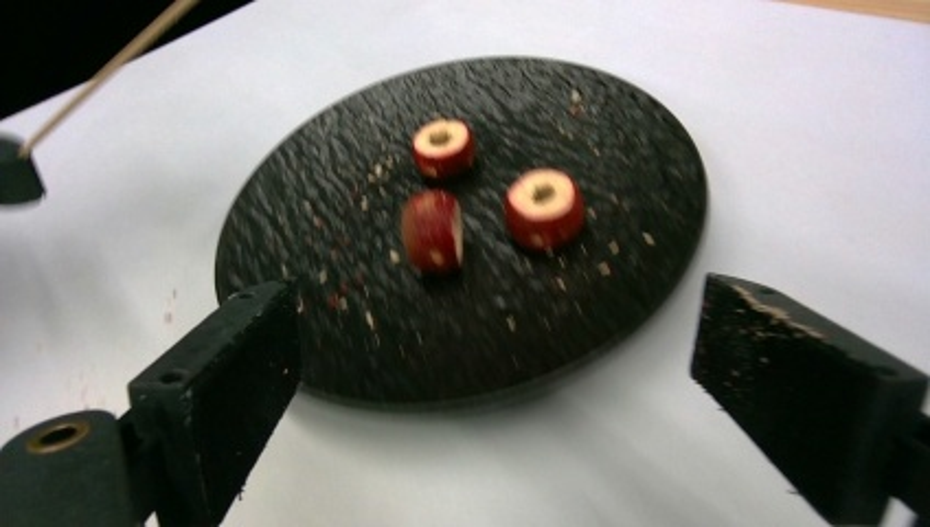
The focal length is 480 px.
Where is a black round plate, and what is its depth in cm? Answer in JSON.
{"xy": [415, 339], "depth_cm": 17.1}
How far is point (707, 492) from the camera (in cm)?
13.7
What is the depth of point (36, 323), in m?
0.237
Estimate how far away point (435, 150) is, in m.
0.221
